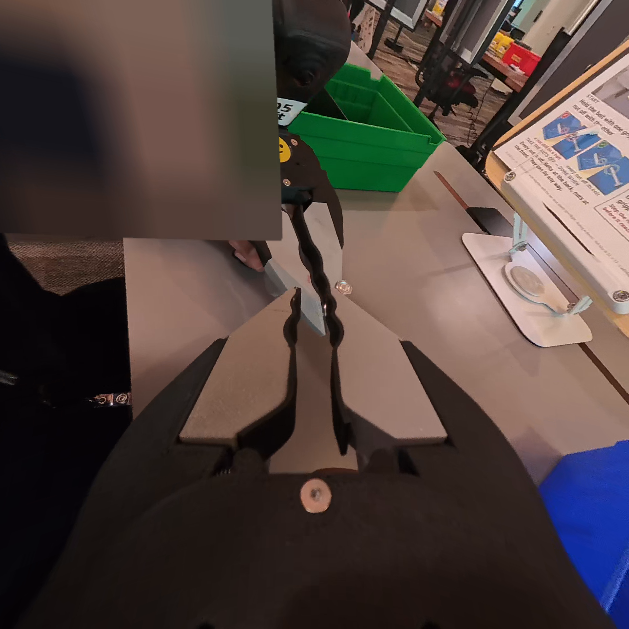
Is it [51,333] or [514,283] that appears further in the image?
[514,283]

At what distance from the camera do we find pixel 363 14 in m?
3.215

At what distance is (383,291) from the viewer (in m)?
0.339

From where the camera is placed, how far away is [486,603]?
0.038 meters

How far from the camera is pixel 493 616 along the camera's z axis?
1.46 inches

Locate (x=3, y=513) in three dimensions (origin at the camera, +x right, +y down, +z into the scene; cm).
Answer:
(-21.8, 13.9, 18.5)

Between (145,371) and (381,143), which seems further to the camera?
(381,143)

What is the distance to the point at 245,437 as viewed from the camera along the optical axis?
0.064m

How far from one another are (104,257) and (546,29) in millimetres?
7244

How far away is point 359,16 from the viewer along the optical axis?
3272mm

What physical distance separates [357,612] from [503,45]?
348.1 centimetres

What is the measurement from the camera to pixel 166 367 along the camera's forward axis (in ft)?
0.704

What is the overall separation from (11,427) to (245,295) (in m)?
0.198

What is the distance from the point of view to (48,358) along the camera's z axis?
0.738 feet

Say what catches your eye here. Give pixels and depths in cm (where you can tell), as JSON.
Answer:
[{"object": "nut", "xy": [343, 287]}, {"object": "white stand", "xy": [531, 299], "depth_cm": 42.0}]

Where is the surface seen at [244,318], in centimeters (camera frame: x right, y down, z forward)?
(-6.8, 0.4, 26.0)

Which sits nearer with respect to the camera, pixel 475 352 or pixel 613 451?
pixel 613 451

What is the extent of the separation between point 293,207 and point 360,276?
0.496ft
